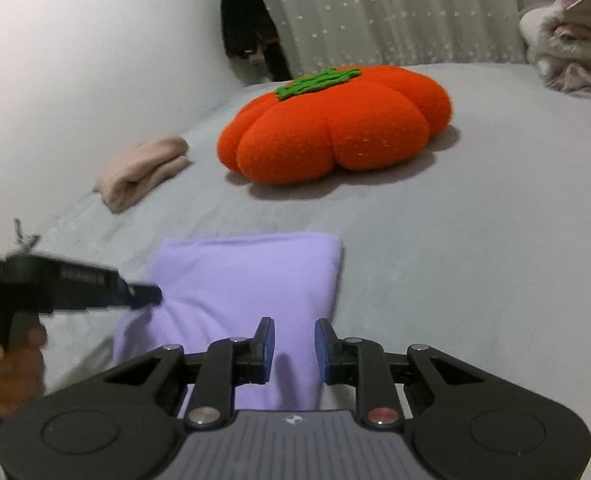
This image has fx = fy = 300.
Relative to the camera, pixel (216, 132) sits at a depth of 85.9 cm.
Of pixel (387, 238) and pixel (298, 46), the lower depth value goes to pixel (387, 238).
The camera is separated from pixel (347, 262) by 24.9 cm.
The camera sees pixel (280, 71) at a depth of 229.9 cm.
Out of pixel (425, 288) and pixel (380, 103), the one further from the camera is pixel (380, 103).
